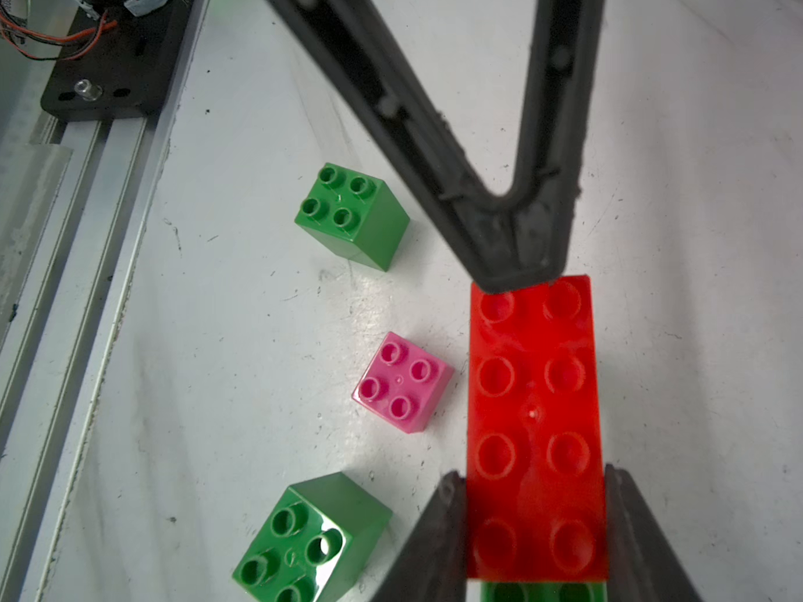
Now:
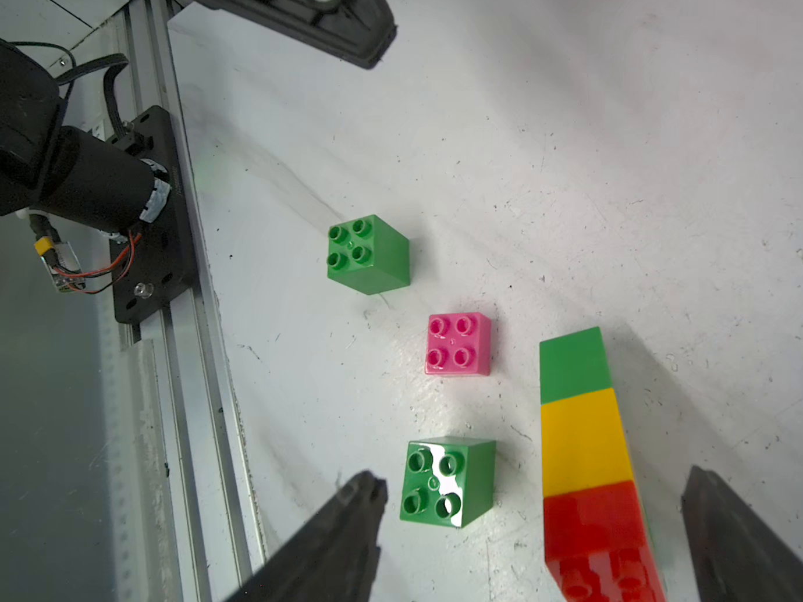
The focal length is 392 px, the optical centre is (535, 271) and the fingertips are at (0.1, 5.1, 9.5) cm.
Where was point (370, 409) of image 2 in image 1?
[273, 387]
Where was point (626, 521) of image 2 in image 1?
out of view
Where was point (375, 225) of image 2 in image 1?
[379, 192]
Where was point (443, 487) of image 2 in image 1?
[302, 570]
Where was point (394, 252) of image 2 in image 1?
[384, 232]
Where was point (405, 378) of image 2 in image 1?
[329, 376]
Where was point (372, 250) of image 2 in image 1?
[361, 220]
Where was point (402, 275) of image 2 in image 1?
[381, 260]
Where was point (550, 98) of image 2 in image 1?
[640, 158]
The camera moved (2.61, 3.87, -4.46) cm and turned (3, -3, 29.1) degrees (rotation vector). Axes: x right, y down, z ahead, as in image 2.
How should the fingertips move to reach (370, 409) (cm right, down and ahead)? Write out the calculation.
In image 1: (273, 387)
Lens distortion: small
With the camera's turn undone = (273, 387) rotated by (-3, 3, -29.1) degrees = (388, 514)
Shift in y = 514 − 409 = 105 px
Pixels from centre = 514 − 271 = 243 px
Depth = (focal length × move down − pixels from centre × move ahead) ÷ shift = (392 × 3.87 − 243 × (-4.46)) ÷ 105 = (1517.04 − (-1083.78)) ÷ 105 = 2600.82 ÷ 105 = 24.8 cm
Right of the camera ≈ -10.5 cm
Down from the camera ≈ 8.2 cm
Offset = (right, down, depth) − fingertips = (-10.5, 8.2, 24.8) − (0.1, 5.1, 9.5) = (-10.6, 3.1, 15.3) cm
Between the fingers? no
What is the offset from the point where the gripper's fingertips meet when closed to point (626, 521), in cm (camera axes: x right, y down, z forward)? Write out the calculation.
In image 1: out of view, so can't triangulate
Depth ≈ 12.2 cm
Right of the camera ≈ 2.9 cm
Down from the camera ≈ 7.3 cm
Offset = (right, down, depth) − fingertips = (2.9, 7.3, 12.2) − (0.1, 5.1, 9.5) = (2.8, 2.2, 2.7) cm
Between the fingers? no
